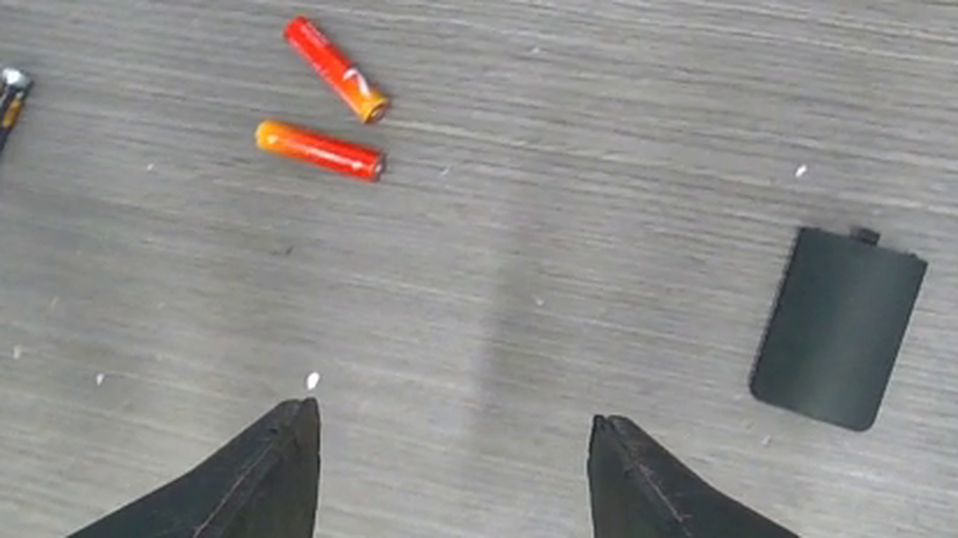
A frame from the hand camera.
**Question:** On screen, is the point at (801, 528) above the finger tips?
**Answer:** No.

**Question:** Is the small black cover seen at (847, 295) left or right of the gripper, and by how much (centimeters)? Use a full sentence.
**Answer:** Relative to the jaws, the side-to-side position of the small black cover seen at (847, 295) is 11.9 cm right.

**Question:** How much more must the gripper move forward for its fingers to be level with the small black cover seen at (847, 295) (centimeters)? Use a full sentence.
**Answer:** The approach depth from the fingertips to the small black cover seen at (847, 295) is about 10.3 cm.

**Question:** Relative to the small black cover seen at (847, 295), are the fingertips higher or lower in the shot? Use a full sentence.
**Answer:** The fingertips are lower in the shot.

